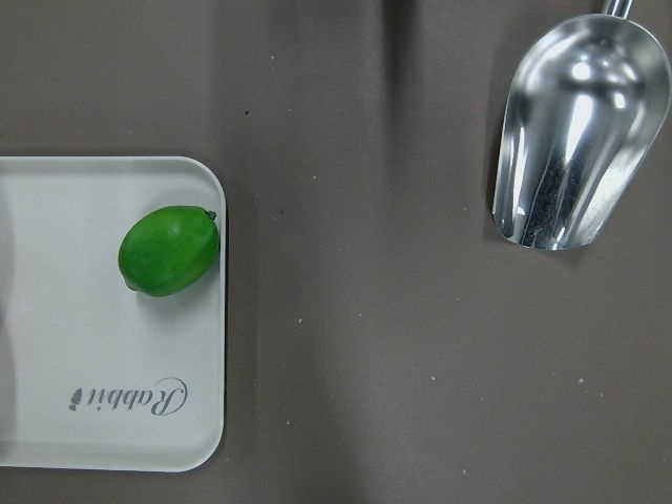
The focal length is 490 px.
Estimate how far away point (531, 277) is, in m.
0.345
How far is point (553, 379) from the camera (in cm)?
34.5
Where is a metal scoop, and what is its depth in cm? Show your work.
Location: (572, 126)
Opposite edges: (511, 85), (640, 162)
Size in the image = sqrt((640 - 511)^2 + (162 - 85)^2) = 150 px
Actual size: about 9.7 cm
Depth = focal length * actual size / size in the image = 490 * 9.7 / 150 = 31.7 cm
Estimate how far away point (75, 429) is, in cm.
35.7
